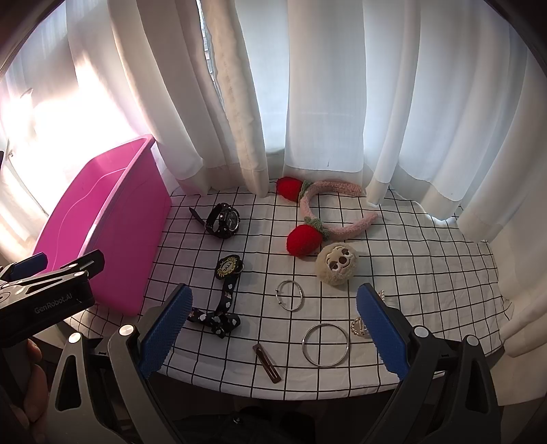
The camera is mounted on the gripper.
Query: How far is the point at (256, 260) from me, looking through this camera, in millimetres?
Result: 378 millimetres or so.
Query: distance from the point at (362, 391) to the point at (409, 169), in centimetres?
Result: approx 43.6 centimetres
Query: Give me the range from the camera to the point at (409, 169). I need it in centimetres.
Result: Looks like 37.7 centimetres.
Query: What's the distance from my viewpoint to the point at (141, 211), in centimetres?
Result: That's 34.1 centimetres.
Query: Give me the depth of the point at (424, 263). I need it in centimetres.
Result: Approximately 33.7 centimetres.
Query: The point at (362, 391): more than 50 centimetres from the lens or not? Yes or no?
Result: no
